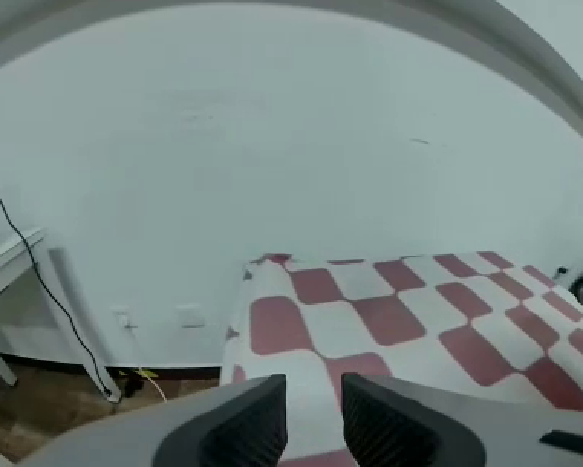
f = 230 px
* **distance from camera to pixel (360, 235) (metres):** 0.746
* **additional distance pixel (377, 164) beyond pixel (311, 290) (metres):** 0.374
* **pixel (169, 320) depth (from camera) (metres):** 0.756
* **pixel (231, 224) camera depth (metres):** 0.679
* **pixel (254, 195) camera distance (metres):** 0.661
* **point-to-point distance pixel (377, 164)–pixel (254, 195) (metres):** 0.380
